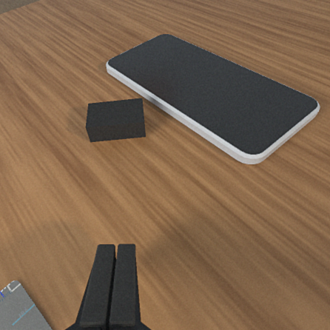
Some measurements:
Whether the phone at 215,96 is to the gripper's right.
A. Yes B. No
A. Yes
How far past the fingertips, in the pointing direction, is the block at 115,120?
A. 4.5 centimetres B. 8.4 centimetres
B. 8.4 centimetres
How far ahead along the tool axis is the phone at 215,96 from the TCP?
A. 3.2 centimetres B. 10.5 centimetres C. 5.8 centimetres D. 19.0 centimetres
B. 10.5 centimetres
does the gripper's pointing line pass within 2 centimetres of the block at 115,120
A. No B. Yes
A. No
